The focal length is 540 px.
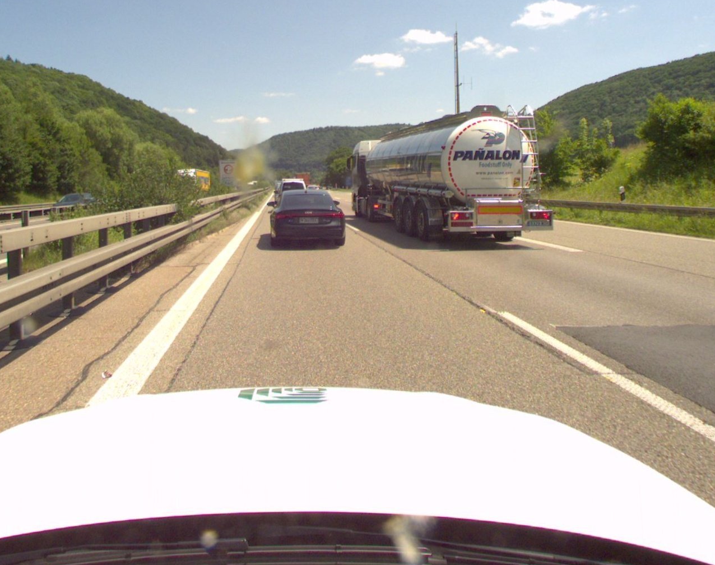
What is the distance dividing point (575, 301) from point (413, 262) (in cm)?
387

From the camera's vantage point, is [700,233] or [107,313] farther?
[700,233]

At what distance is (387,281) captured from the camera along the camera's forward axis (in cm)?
891

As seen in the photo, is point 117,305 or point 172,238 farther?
point 172,238

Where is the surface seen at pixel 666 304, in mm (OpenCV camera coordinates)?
(3690, 193, 7497)

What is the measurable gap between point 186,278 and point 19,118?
52.8 m

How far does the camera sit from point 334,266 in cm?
1045

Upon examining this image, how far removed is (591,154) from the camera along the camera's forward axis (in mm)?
34000

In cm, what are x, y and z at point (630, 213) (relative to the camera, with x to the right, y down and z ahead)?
(907, -247, 2005)

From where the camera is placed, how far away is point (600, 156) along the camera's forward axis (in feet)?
111

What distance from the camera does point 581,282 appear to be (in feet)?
29.6

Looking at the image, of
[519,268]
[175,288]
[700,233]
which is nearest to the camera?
[175,288]

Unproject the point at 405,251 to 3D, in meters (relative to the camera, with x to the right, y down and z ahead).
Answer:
(0.96, -0.72, 12.59)

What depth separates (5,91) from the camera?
44753 millimetres

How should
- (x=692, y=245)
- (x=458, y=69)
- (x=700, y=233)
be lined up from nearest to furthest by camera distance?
(x=692, y=245) → (x=700, y=233) → (x=458, y=69)

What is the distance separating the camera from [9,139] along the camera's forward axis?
4130 centimetres

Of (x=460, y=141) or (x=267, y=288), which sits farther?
(x=460, y=141)

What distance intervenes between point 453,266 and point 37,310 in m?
7.48

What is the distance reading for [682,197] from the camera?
22.2 meters

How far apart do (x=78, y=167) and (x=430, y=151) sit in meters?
56.0

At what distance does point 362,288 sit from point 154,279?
3436 mm

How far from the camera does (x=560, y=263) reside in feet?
36.2

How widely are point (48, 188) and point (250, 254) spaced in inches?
1950
